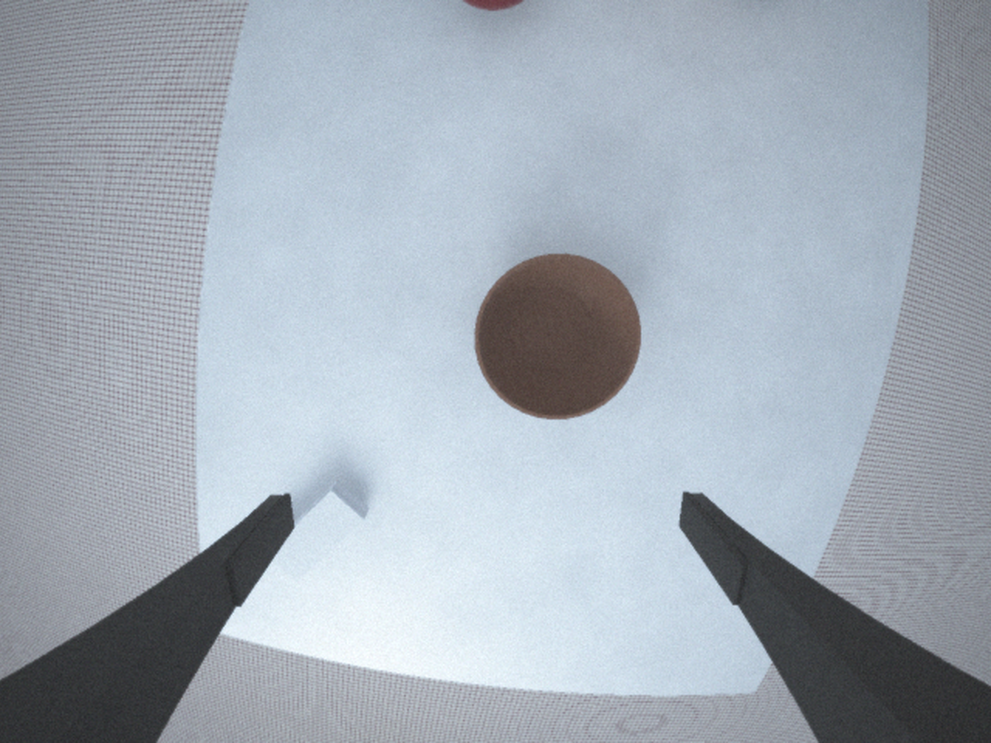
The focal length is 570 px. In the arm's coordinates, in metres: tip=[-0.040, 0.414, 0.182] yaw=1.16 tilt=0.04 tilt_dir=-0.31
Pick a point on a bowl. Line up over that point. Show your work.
Bowl: pixel (558, 336)
Where the gripper would land: (484, 334)
Offset right in the picture ≈ 0.057 m
Offset up in the picture ≈ -0.007 m
Picture right, in the arm's axes = (cos(yaw), sin(yaw)) = (cos(1.16), sin(1.16)) = (0.399, 0.917)
Picture up, in the arm's axes = (-sin(yaw), cos(yaw)) = (-0.917, 0.399)
Move = offset right * picture right + offset up * picture up = 0.057 * (0.399, 0.917) + (-0.007) * (-0.917, 0.399) = (0.029, 0.049) m
New position = tip + move = (-0.040, 0.414) + (0.029, 0.049) = (-0.011, 0.463) m
Length of the move = sqrt(0.029^2 + 0.049^2) = 0.057 m
Lined up before the move (within 0.02 m)? 0.057 >= 0.02, so no
